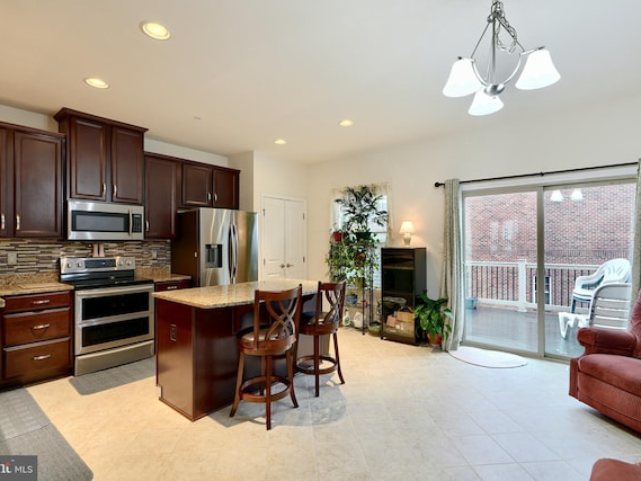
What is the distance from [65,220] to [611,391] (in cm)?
509

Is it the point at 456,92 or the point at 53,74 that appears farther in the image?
the point at 53,74

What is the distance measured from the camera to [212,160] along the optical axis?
17.1 feet

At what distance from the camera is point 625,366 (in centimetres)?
238

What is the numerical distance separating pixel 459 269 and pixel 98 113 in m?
4.52

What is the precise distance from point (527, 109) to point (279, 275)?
398 cm

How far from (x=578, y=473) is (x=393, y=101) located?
318 cm

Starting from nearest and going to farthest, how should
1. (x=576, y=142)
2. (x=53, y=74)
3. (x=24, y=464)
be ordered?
(x=24, y=464), (x=53, y=74), (x=576, y=142)

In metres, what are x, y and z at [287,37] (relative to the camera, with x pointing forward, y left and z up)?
(2.25, 0.23, 1.40)

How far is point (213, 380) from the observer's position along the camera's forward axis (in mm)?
2560

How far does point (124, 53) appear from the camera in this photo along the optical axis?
2413 millimetres

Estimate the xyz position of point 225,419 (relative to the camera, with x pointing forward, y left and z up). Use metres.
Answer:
(2.47, 0.72, -1.36)

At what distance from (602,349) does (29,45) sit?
16.2 feet

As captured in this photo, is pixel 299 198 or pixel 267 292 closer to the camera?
pixel 267 292

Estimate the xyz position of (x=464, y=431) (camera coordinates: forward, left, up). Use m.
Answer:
(2.33, -1.03, -1.37)

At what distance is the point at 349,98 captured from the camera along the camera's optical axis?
3.20 meters

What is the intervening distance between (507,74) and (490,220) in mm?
1876

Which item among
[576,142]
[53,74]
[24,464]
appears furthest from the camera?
[576,142]

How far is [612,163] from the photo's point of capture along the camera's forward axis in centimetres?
328

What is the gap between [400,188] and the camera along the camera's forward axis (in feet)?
15.6

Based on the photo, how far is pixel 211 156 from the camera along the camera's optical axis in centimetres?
519

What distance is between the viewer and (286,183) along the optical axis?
5.53 m

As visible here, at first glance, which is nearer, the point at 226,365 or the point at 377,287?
the point at 226,365
